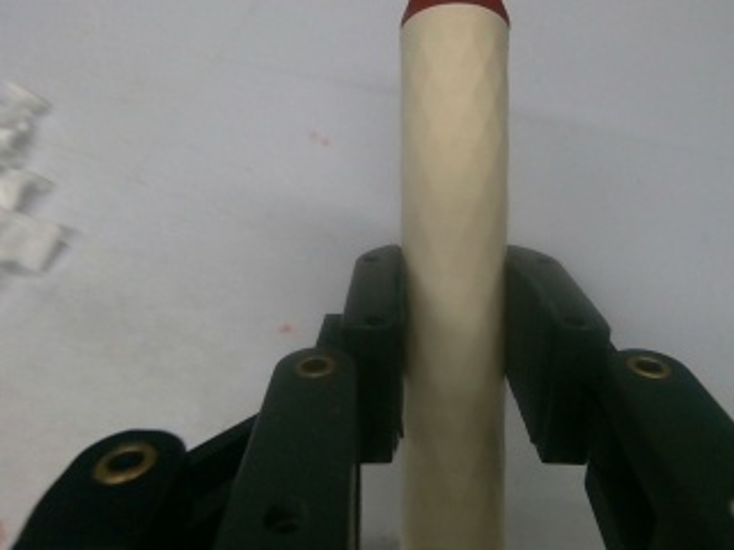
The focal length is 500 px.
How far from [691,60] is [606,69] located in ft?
0.124

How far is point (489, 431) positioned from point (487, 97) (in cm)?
6.3

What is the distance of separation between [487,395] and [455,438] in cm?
1.0

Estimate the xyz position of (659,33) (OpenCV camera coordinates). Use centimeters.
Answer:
(13.3, -11.0, 21.3)

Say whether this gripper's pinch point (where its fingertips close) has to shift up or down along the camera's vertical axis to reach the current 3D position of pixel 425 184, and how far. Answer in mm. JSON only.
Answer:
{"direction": "up", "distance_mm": 23}

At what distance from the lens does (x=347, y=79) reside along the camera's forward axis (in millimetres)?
218

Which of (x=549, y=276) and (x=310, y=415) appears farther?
(x=549, y=276)

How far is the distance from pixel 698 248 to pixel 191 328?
174mm

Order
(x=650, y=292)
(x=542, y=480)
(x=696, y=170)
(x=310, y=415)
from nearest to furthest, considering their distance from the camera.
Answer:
1. (x=310, y=415)
2. (x=542, y=480)
3. (x=650, y=292)
4. (x=696, y=170)

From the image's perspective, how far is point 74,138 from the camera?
216 millimetres

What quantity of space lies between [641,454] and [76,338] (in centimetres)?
17.1

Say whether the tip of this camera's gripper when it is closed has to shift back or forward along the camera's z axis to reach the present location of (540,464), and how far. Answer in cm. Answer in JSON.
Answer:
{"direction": "forward", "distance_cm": 2.6}

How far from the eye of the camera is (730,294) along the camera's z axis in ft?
0.504

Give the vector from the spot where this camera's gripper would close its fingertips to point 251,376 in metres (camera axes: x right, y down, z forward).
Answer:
(-0.055, 0.025, 0.048)

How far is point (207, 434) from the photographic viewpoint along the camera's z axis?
151 millimetres

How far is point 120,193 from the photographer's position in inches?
7.84

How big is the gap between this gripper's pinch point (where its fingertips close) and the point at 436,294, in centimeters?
2.0

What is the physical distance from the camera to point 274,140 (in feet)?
0.671

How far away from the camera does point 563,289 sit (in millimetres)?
83

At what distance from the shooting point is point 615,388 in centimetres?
6.6

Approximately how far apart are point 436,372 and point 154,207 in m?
0.144

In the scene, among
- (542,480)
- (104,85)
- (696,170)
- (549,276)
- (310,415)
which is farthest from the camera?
(104,85)

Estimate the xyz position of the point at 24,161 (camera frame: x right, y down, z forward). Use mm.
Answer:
(-137, -46, 212)

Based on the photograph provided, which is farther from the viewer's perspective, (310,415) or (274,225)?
(274,225)

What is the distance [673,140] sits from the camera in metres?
0.185

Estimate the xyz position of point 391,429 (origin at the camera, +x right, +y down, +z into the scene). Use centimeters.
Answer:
(0.4, 2.5, 7.9)
